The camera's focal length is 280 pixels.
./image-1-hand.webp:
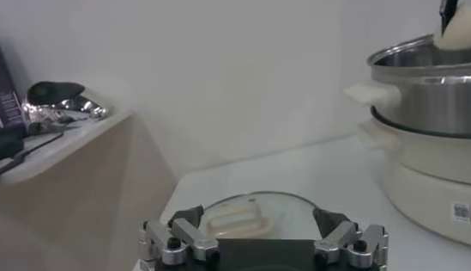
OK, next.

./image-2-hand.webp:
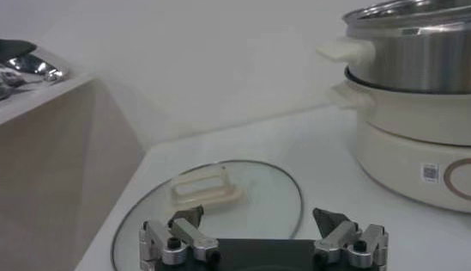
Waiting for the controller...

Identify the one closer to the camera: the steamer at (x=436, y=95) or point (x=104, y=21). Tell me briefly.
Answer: The steamer at (x=436, y=95) is closer to the camera.
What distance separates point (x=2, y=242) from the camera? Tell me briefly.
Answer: It's 0.889 m away.
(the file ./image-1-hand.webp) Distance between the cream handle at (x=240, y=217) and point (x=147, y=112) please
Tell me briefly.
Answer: 0.434 m
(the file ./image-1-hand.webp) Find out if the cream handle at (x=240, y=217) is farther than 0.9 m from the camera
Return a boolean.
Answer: False
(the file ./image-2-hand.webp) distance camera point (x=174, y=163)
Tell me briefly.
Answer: 0.600 m from the camera.
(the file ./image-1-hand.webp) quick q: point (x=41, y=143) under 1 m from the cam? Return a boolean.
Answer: True
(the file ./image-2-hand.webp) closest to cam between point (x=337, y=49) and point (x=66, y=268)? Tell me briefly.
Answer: Looks like point (x=337, y=49).
